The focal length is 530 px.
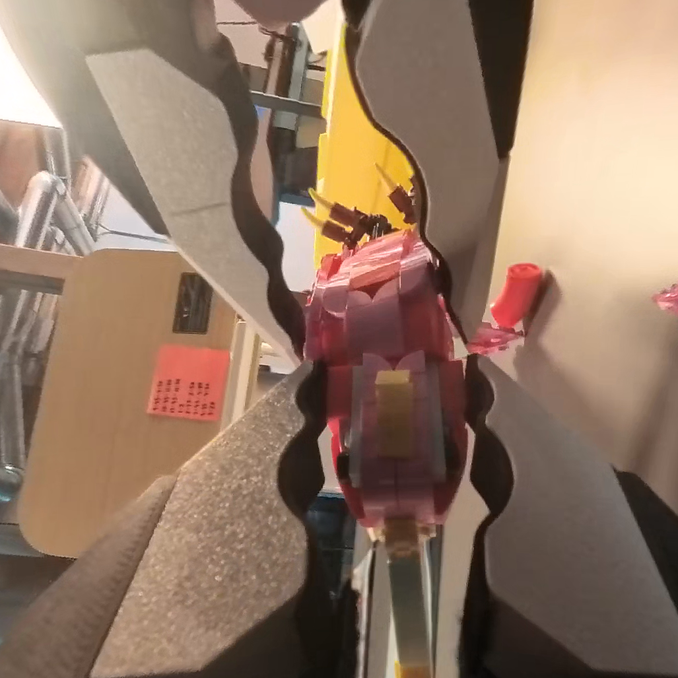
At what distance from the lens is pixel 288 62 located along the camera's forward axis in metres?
2.63

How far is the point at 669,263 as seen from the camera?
14.5 cm

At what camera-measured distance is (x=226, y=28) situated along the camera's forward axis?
5481 mm

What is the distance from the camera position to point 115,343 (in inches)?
24.54

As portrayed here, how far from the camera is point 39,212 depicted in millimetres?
3679

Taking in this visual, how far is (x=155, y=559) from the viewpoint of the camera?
0.08 meters

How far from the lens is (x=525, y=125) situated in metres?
0.29

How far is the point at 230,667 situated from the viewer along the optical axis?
6.0 centimetres
